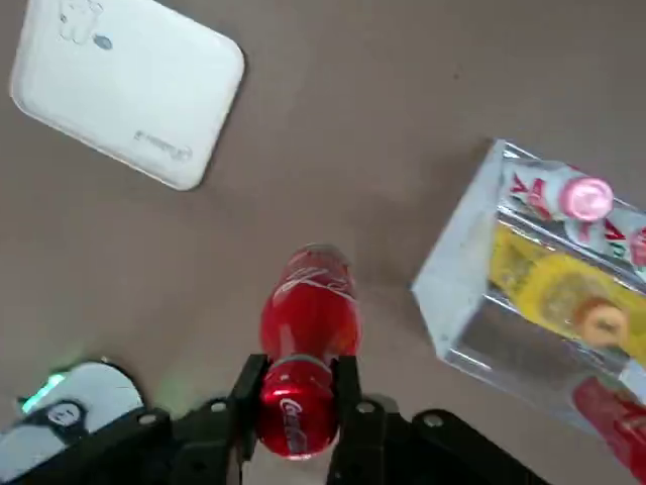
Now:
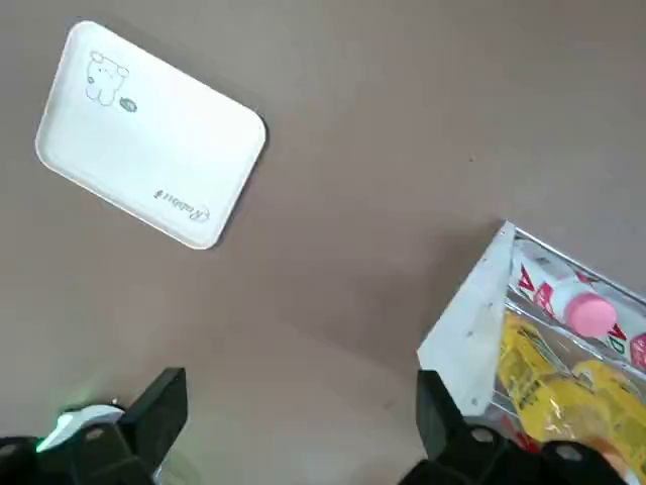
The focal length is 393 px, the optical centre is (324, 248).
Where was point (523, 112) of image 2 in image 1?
[508, 21]
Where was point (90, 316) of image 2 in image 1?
[76, 270]
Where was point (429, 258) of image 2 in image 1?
[419, 184]
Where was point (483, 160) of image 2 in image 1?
[469, 75]
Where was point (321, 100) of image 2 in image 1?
[299, 23]
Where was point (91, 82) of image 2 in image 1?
[63, 20]
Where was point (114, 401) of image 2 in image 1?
[104, 359]
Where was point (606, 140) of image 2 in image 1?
[597, 45]
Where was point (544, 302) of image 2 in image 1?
[537, 197]
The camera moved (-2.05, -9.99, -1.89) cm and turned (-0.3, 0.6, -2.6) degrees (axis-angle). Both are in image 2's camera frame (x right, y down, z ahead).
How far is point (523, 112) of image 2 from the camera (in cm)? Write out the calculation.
Match in image 1: (508, 21)
Lens distortion: small
Without the rotation = (508, 21) rotated by (0.3, -0.6, 2.6) degrees = (514, 28)
Shift in y = 28 - 112 = -84 px
Pixels from centre = 28 - 248 = -220 px
Depth = (focal length * move down - pixels from centre * move ahead) / shift = (393 * (-9.99) - (-220) * (-1.89)) / (-84) = (-3926.07 - 415.8) / (-84) = -4341.87 / (-84) = 51.7 cm
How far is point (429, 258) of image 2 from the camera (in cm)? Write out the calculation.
Match in image 1: (419, 184)
Lens distortion: small
Without the rotation = (419, 184) rotated by (0.3, -0.6, 2.6) degrees = (418, 186)
Shift in y = 186 - 258 = -72 px
Pixels from centre = 186 - 248 = -62 px
Depth = (focal length * move down - pixels from centre * move ahead) / shift = (393 * (-9.99) - (-62) * (-1.89)) / (-72) = (-3926.07 - 117.18) / (-72) = -4043.25 / (-72) = 56.2 cm
